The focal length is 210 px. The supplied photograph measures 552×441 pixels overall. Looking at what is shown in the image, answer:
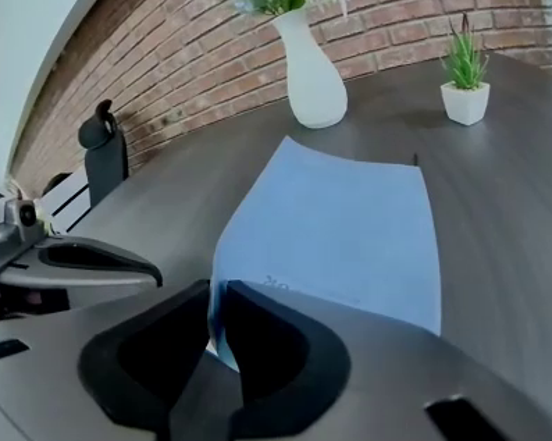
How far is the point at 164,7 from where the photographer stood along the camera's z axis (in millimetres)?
394

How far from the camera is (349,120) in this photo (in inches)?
13.65

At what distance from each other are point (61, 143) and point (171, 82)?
1.16m

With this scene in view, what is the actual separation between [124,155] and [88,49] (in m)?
0.59

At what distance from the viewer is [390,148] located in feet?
0.84

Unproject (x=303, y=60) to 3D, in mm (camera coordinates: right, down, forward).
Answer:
(59, -253, 285)

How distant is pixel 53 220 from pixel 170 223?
1.05 metres

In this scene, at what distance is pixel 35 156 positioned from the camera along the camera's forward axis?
109.4cm

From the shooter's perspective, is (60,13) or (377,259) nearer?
(377,259)

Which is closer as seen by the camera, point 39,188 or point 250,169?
point 250,169

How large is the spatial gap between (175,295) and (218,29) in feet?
2.37

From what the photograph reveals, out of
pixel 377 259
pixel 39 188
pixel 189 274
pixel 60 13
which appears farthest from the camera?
pixel 39 188

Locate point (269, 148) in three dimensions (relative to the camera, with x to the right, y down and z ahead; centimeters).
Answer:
(-1.0, -13.2, 37.2)

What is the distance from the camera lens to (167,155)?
59.6cm

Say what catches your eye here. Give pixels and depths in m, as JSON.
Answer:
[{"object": "blue cover", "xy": [337, 227], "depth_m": 0.193}]

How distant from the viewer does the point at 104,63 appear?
0.53 metres

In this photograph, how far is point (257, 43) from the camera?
488mm

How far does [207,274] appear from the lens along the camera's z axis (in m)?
0.20
